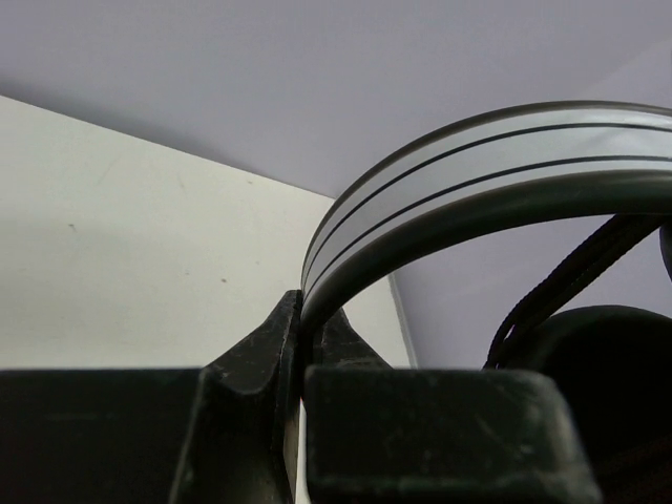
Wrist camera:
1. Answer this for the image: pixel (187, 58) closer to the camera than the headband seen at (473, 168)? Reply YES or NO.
NO.
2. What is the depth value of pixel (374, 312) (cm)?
Approx. 79.5 centimeters.
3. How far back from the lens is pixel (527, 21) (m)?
Approx. 0.545 meters.
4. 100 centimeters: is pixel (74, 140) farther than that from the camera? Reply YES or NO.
NO.
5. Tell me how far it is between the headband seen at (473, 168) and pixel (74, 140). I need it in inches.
Approx. 23.6 inches.
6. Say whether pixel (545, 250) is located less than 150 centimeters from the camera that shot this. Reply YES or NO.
YES.
